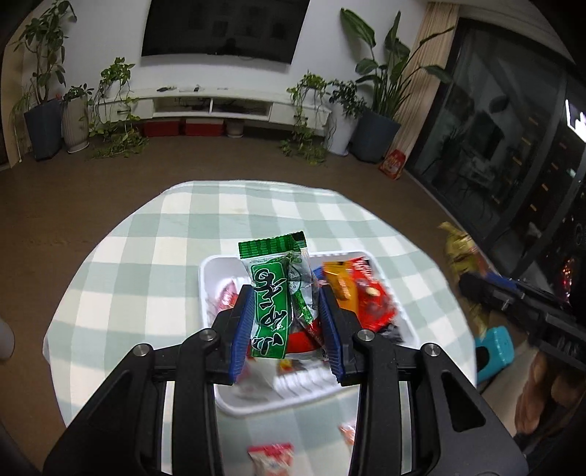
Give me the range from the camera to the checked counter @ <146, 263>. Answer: 29.0 cm from the camera.
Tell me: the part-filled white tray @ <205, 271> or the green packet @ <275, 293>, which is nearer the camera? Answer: It looks like the green packet is nearer.
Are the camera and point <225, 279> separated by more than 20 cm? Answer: Yes.
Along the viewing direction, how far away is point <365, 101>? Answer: Looks like 190.7 cm.
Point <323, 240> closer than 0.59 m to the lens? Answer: Yes.
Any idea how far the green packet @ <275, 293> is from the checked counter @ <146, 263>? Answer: Straight line: 27.0 cm.
